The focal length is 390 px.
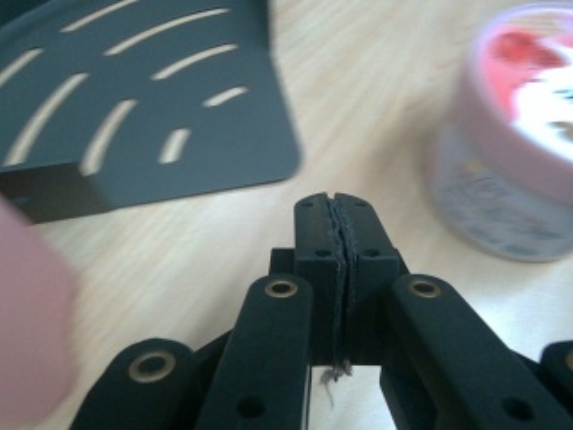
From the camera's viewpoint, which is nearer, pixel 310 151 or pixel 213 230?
pixel 213 230

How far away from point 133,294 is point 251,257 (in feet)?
0.177

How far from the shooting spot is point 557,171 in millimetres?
130

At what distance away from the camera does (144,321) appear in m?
0.164

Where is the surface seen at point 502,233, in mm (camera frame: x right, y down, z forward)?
(96, 8, 170)

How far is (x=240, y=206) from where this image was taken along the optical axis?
193mm

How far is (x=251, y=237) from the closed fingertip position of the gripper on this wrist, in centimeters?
7.8

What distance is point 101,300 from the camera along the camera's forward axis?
168mm

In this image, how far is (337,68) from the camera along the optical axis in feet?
0.809

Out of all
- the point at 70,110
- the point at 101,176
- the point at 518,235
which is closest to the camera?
the point at 518,235

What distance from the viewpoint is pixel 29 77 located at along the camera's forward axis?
0.234 m

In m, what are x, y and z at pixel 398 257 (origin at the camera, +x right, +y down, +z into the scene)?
(0.023, 0.009, 0.079)

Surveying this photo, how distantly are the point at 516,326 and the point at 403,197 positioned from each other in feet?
0.253

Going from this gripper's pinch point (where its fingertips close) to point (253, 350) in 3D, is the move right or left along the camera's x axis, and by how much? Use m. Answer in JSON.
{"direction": "left", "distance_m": 0.017}

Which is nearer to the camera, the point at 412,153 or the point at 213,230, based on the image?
the point at 213,230

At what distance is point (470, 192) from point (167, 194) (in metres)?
0.142

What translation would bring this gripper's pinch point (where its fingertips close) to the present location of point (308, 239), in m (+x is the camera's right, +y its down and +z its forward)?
(-0.007, -0.001, -0.024)

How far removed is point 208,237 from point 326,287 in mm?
113

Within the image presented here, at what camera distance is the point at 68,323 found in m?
0.161

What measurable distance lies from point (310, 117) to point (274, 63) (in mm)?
48

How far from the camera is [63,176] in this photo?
163 mm

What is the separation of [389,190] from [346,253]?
12.6 centimetres

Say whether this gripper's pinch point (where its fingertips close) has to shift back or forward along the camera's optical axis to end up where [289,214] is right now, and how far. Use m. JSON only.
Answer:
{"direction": "forward", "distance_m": 0.079}

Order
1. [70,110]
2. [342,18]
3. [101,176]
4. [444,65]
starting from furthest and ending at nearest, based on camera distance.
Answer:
[342,18], [444,65], [70,110], [101,176]

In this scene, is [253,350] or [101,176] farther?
[101,176]

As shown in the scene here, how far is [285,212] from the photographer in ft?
0.631

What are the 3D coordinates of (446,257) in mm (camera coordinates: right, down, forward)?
(76, 20, 182)
